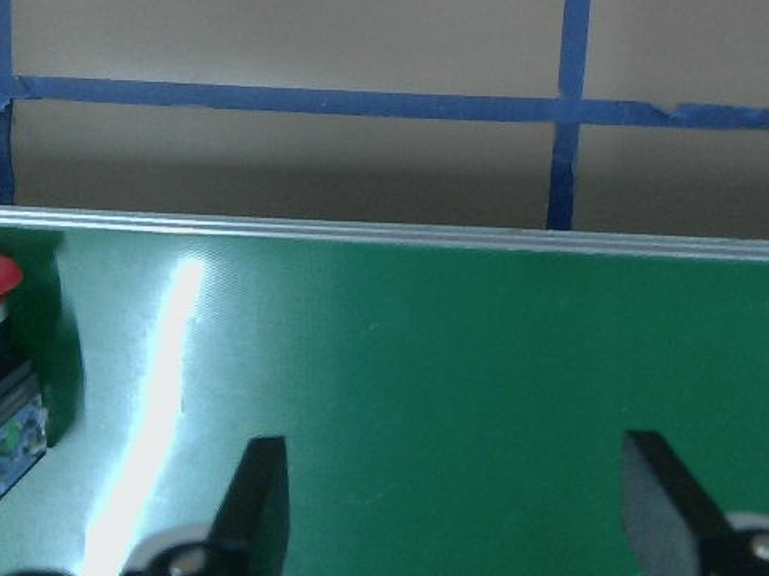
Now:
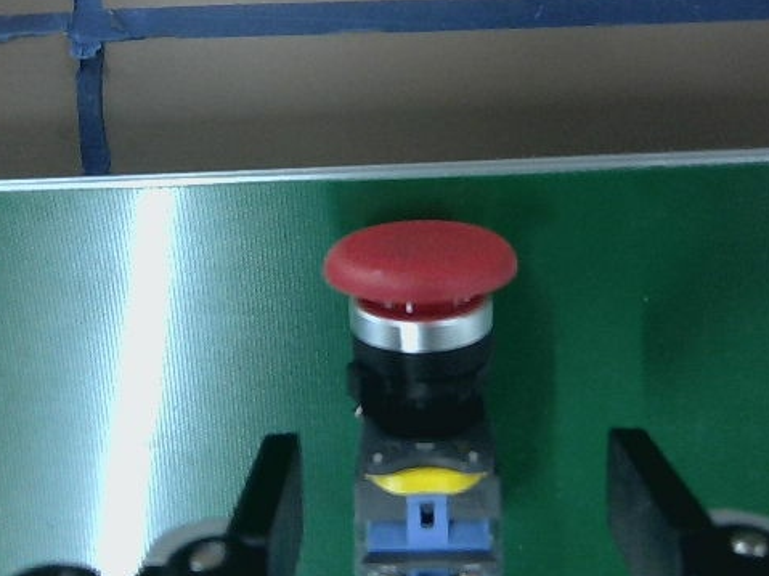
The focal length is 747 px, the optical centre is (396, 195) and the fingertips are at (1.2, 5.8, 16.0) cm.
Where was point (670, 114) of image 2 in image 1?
[419, 186]
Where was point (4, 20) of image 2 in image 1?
out of view
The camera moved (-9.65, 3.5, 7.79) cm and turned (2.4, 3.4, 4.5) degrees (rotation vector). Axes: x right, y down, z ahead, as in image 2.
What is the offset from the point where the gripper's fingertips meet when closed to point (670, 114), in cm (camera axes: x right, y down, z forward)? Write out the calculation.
Match in image 1: (419, 186)
Lens distortion: small
With the camera's turn undone = (419, 186) rotated by (-2.4, -3.4, -4.5) degrees = (375, 217)
Disparity in x = 375 - 670 = -295 px
Pixels from centre = 375 - 396 = -21 px
Depth = (focal length * move right - pixels from centre * move ahead) / disparity = (747 * (-9.65) - (-21) * 7.79) / (-295) = (-7208.55 - (-163.59)) / (-295) = -7044.96 / (-295) = 23.9 cm
Right of the camera = (x - centre x) * depth / focal length = (670 - 396) * 23.9 / 747 = 8.8 cm
Down from the camera = (y - centre y) * depth / focal length = (114 - 195) * 23.9 / 747 = -2.6 cm
Offset = (right, down, depth) - fingertips = (8.8, -2.6, 23.9) - (1.2, 5.8, 16.0) = (7.6, -8.4, 7.9) cm
Between the fingers? no
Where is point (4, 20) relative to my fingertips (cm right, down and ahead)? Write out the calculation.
Match in image 1: out of view, so can't triangulate
Estimated depth ≈ 24.3 cm
Right of the camera = (x - centre x) * depth / focal length = (4 - 396) * 24.3 / 747 = -12.8 cm
Down from the camera = (y - centre y) * depth / focal length = (20 - 195) * 24.3 / 747 = -5.7 cm
Offset = (right, down, depth) - fingertips = (-12.8, -5.7, 24.3) - (1.2, 5.8, 16.0) = (-14.0, -11.5, 8.3) cm
Between the fingers? no
